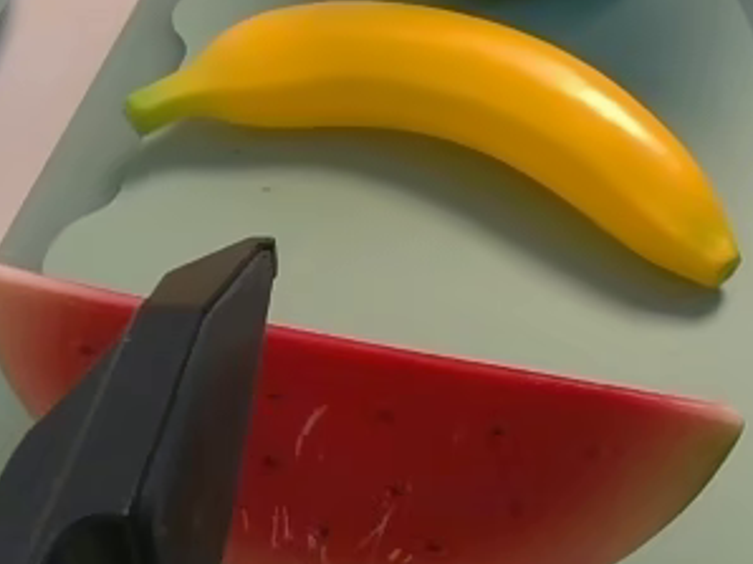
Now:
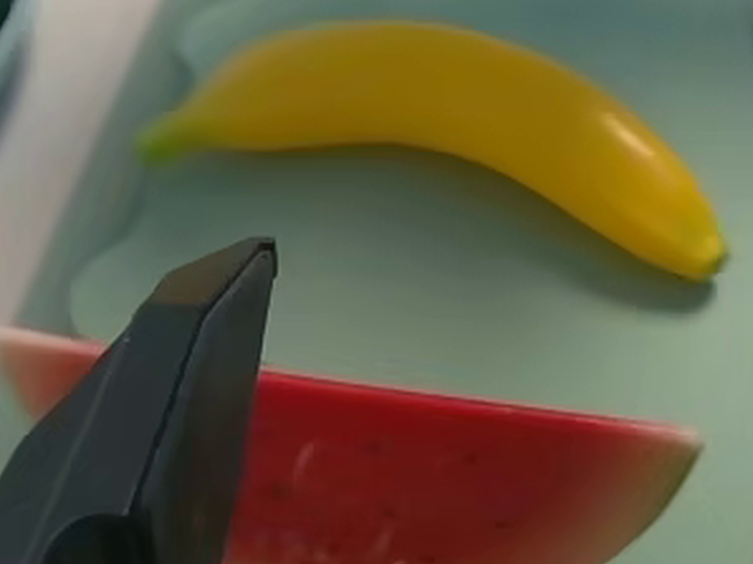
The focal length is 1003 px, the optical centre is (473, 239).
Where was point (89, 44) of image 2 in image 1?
[79, 10]
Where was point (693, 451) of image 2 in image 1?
[734, 431]
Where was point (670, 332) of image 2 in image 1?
[677, 337]
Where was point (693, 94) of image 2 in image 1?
[700, 108]
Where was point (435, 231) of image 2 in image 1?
[435, 221]
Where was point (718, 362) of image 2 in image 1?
[725, 371]
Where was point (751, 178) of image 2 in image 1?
out of view
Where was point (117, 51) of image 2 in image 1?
[108, 20]
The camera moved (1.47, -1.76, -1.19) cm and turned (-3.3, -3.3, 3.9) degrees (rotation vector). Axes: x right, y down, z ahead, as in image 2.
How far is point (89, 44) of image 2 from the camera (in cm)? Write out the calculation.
Match in image 1: (79, 10)
Lens distortion: small
With the camera's turn undone = (79, 10) rotated by (3.3, 3.3, -3.9) degrees = (123, -21)
Parallax in y = -21 - 44 = -65 px
Pixels from centre = -21 - 239 = -260 px
Depth = (focal length * move down - pixels from centre * move ahead) / parallax = (1003 * (-1.76) - (-260) * (-1.19)) / (-65) = (-1765.28 - 309.4) / (-65) = -2074.68 / (-65) = 31.9 cm
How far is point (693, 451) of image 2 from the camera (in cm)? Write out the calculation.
Match in image 1: (734, 431)
Lens distortion: small
With the camera's turn undone = (734, 431) rotated by (3.3, 3.3, -3.9) degrees = (805, 354)
Parallax in x = 805 - 693 = 112 px
Pixels from centre = 805 - 473 = 332 px
Depth = (focal length * move right - pixels from centre * move ahead) / parallax = (1003 * 1.47 - 332 * (-1.19)) / 112 = (1474.41 - (-395.08)) / 112 = 1869.49 / 112 = 16.7 cm
